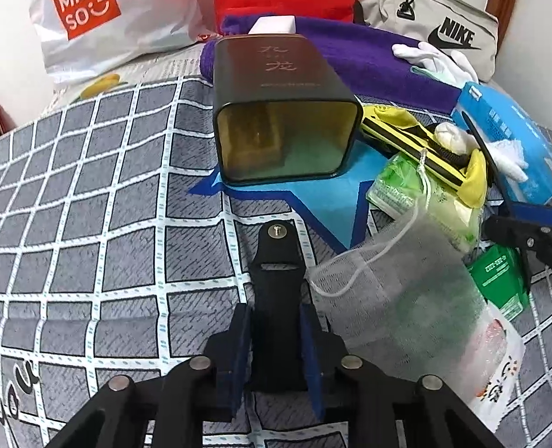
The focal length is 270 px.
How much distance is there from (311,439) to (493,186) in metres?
0.251

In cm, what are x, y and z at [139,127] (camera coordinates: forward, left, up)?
(19.2, 11.2, 8.2)

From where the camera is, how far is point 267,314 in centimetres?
11.2

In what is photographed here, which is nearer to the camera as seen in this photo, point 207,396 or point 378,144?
point 207,396

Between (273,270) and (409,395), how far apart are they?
0.279 feet

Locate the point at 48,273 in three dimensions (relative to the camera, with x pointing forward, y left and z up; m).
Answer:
(0.125, 0.148, -0.029)

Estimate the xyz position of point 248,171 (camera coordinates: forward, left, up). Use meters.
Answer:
(0.162, 0.017, 0.032)

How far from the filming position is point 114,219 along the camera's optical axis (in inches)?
5.84

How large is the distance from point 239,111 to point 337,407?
12.8 centimetres

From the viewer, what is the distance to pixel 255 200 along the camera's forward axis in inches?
6.44

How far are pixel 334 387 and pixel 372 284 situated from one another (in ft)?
0.235

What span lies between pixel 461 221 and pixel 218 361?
0.146 meters

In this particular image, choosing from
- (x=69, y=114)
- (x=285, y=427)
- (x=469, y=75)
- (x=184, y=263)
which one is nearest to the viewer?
(x=285, y=427)

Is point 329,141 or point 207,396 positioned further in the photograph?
point 329,141

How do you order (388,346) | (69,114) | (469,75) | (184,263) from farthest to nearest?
(469,75) > (69,114) > (184,263) > (388,346)

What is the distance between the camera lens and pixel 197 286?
124mm

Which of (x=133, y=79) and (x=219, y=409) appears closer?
(x=219, y=409)

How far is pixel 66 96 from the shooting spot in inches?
10.35

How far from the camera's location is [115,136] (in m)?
0.189

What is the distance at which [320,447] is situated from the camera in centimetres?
8.3

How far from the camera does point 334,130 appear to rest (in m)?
0.143

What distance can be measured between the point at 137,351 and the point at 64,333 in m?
0.051

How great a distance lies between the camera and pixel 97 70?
279 mm
